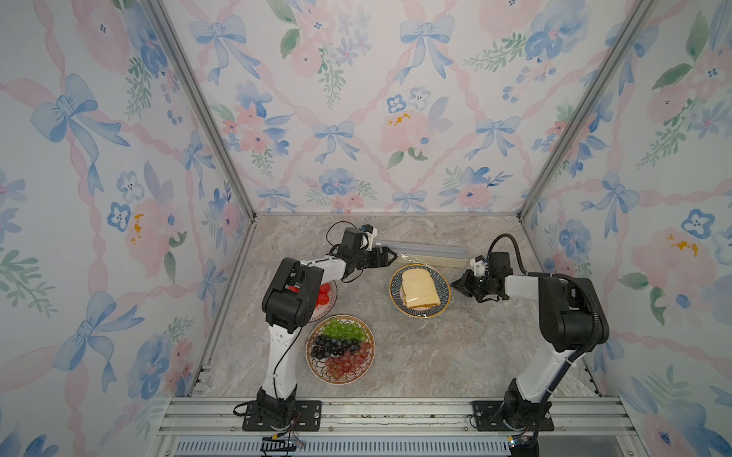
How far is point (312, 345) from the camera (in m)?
0.85
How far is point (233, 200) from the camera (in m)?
1.15
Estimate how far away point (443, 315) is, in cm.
94.3
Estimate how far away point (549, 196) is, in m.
1.10
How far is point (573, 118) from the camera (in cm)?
92.6
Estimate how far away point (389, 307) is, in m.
0.96
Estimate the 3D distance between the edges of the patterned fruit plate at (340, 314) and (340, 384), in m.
0.20
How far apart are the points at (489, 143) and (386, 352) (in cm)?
80.5
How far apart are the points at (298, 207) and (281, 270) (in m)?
0.70
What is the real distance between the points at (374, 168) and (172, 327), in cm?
82.5
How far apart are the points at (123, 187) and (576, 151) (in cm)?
128.4
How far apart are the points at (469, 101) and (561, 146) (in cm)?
37.8
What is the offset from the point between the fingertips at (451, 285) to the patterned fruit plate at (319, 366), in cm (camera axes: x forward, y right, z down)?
-18.5, -43.6, 21.0
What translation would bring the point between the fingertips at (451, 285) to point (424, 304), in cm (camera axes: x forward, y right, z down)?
-8.5, -11.1, 5.0
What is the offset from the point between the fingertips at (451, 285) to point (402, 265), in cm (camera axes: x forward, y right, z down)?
2.2, -17.4, -6.7
